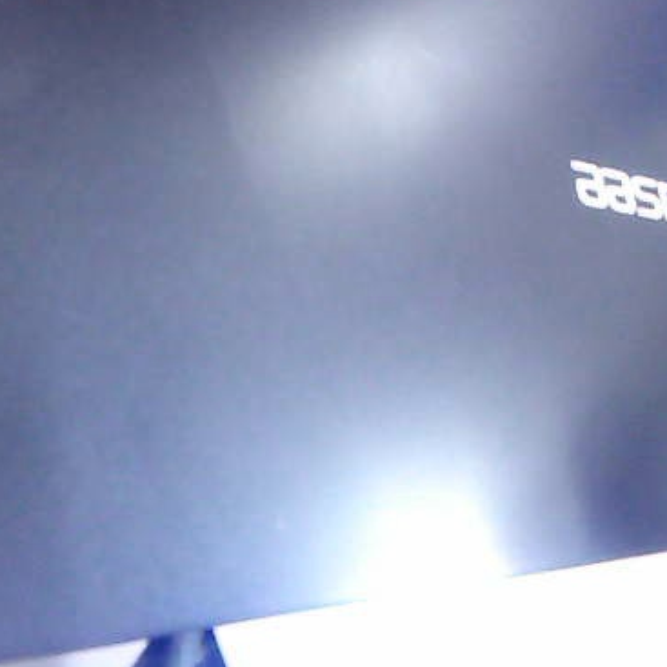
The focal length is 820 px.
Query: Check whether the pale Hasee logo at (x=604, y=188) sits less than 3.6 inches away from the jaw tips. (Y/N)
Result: N
